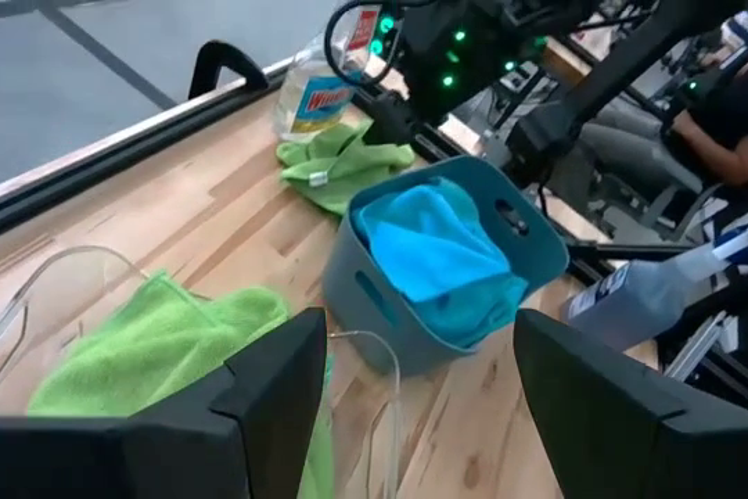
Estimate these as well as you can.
1. Along the line the hand is pointing, how far ahead of the fingertips does the blue towel at x=442, y=262 lie? Measure in mm. A rough figure will do. Number only.
305
2. How close are the fingertips to the teal basket at x=369, y=307, distance-wise? Measure in mm. A rough figure will do. Number only.
319
3. Gripper needs to go left or right to reach the blue towel at x=442, y=262?
right
